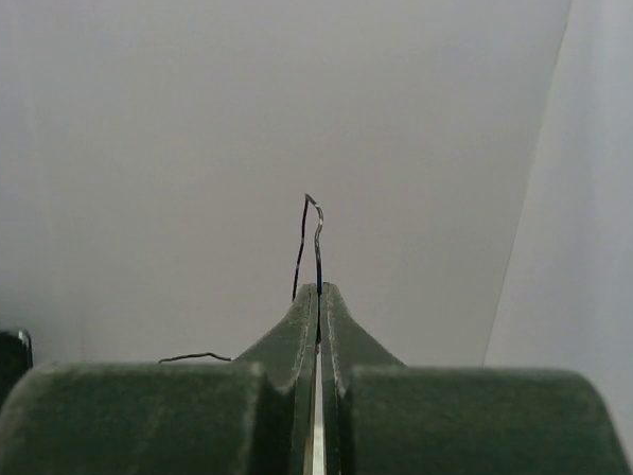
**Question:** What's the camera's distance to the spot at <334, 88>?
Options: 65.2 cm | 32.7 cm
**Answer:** 65.2 cm

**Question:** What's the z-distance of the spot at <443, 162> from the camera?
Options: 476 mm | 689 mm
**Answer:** 689 mm

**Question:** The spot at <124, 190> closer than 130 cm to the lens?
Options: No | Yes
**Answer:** Yes

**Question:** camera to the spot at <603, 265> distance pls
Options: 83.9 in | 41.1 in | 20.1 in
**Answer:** 20.1 in

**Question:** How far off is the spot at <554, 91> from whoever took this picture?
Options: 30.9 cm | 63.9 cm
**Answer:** 63.9 cm

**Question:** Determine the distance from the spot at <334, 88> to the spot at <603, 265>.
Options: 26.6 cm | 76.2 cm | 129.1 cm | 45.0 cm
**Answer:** 45.0 cm

